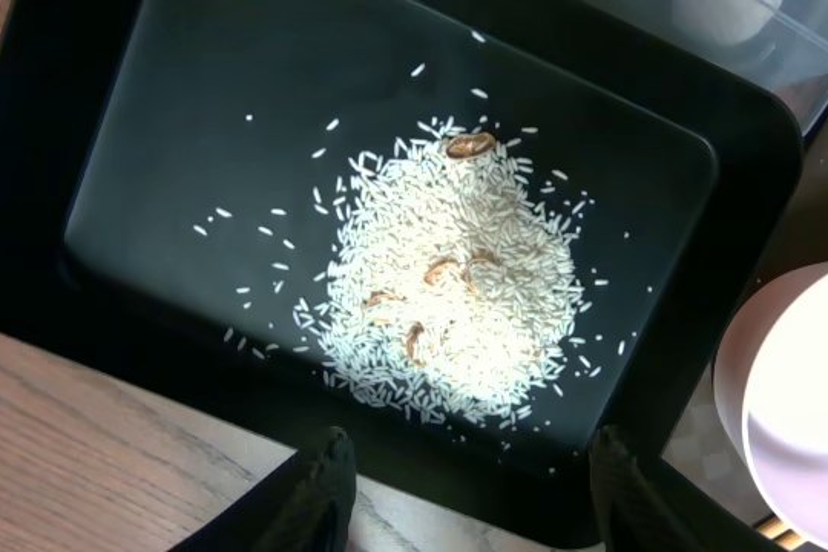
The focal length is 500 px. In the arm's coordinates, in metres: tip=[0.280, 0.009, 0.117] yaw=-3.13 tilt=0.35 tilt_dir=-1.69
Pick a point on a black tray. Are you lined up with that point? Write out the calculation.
Black tray: pixel (115, 296)
Going straight down, the gripper lands at: (452, 325)
Offset right in the picture ≈ -0.146 m
Offset up in the picture ≈ 0.011 m
Picture right, in the arm's axes = (cos(yaw), sin(yaw)) = (cos(-3.13), sin(-3.13)) = (-1.000, -0.012)
Picture up, in the arm's axes = (-sin(yaw), cos(yaw)) = (0.012, -1.000)
Move = offset right * picture right + offset up * picture up = -0.146 * (-1.000, -0.012) + 0.011 * (0.012, -1.000) = (0.146, -0.009) m
Target = tip + move = (0.280, 0.009) + (0.146, -0.009) = (0.426, 0.000) m
Length of the move = sqrt(0.146^2 + (-0.009)^2) = 0.146 m
Lined up (within 0.02 m)? 0.146 >= 0.02, so no
